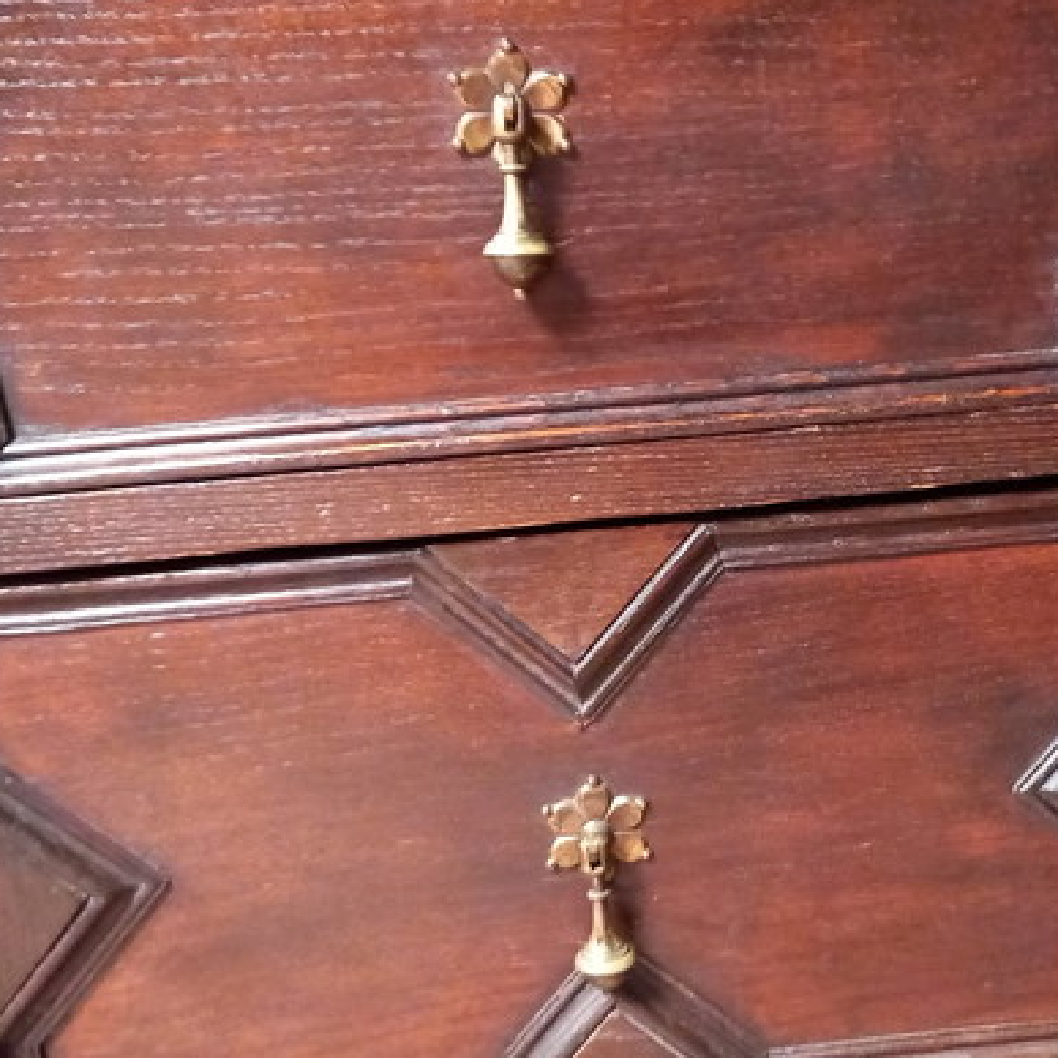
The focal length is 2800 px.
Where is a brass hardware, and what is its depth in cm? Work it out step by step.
Position in the image: (514, 148)
Edges: (508, 39), (522, 295)
Size in the image = √((522 - 508)² + (295 - 39)²) = 256 px
Actual size ≈ 6.3 cm
Depth = focal length · actual size / size in the image = 2800 · 6.3 / 256 = 68.9 cm
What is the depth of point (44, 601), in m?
0.720
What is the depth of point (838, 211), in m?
0.710
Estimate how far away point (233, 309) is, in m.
0.703
